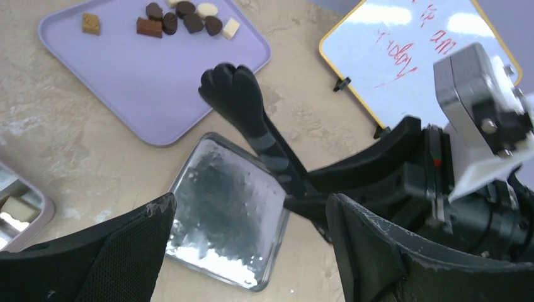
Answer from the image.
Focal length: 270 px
Input: Along the gripper's pointing direction, would the lilac tray near (140,70) lie beyond a 0.16 m advance? Format: JSON
Output: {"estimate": true}
Input: Does the lilac tray near (140,70) lie left or right of the jaws? Format: JSON
Output: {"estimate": "left"}
Input: Tell me whether the chocolate near (214,23) is left or right of the end effector. Format: JSON
Output: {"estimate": "left"}
Input: find the forward offset of the chocolate near (214,23) from the fingertips along the tool axis
I need it in m. Format: JSON
Output: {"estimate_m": 0.395}
